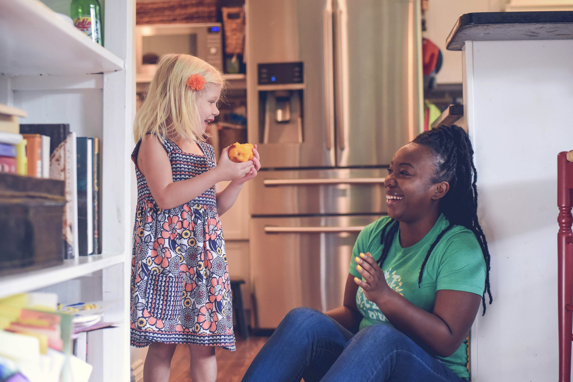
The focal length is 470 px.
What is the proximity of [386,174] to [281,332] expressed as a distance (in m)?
1.58

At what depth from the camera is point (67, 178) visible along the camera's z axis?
0.79m

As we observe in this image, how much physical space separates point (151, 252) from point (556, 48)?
1159 millimetres

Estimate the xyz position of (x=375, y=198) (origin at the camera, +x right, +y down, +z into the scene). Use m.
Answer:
(0.48, 0.04, 2.56)

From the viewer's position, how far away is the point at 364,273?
1.04m

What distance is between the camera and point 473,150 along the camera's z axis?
47.1 inches

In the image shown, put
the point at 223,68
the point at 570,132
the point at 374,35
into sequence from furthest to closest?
the point at 223,68, the point at 374,35, the point at 570,132

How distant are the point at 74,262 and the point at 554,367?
1149 mm

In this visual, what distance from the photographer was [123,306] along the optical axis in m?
0.93

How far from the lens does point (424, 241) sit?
1.19 meters

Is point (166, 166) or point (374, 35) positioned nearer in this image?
point (166, 166)

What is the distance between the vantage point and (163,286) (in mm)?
1210

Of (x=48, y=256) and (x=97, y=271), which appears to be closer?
(x=48, y=256)

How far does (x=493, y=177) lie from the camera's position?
1201 mm

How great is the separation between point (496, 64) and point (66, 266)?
3.57ft

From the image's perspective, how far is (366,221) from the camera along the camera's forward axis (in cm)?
257

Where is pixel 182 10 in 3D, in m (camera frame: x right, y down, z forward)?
(-0.68, -1.19, 3.10)

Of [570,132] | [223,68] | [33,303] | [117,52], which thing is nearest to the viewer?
[33,303]

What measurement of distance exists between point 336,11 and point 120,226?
2072 mm

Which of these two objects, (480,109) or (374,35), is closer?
(480,109)

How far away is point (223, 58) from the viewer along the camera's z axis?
3.02 m

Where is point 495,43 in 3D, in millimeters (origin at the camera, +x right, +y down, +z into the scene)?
(531, -377, 1201)

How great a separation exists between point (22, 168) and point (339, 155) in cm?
206
